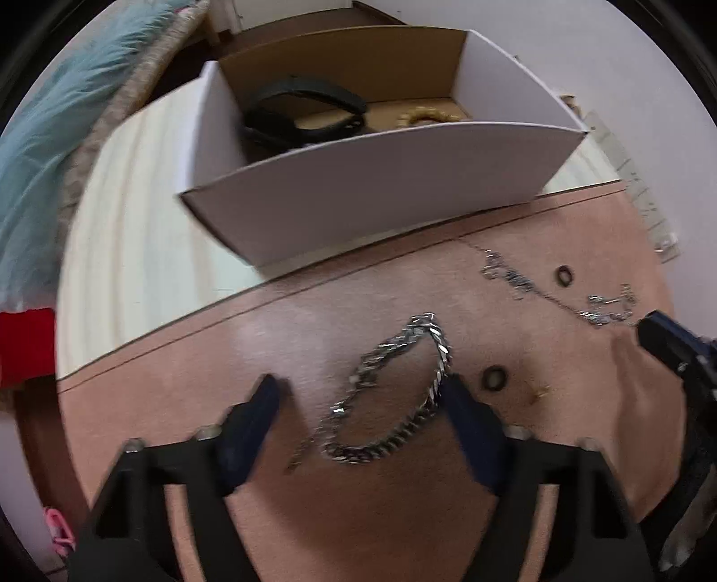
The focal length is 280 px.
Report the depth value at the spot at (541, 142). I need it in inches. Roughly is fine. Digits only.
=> 3
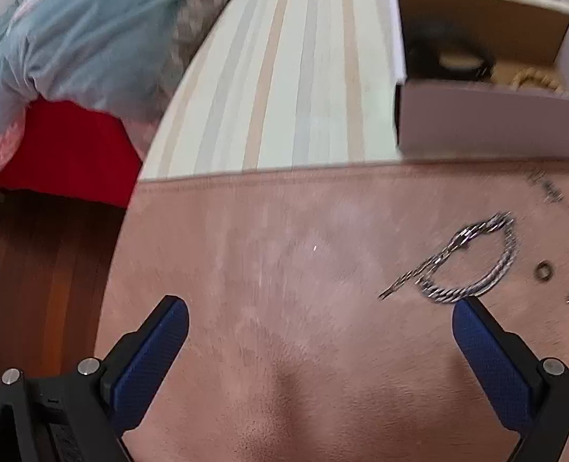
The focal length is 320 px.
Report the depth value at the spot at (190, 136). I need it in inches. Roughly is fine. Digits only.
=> 11
